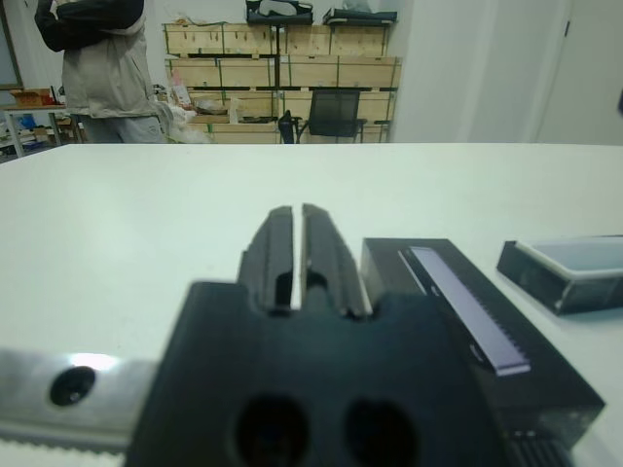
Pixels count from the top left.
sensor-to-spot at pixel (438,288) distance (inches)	5
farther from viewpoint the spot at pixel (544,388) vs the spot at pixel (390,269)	spot at pixel (390,269)
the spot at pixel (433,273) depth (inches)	5
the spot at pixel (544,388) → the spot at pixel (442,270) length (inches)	2
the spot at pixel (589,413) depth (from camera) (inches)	3
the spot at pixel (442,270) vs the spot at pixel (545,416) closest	spot at pixel (545,416)
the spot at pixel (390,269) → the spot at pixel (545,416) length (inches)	3
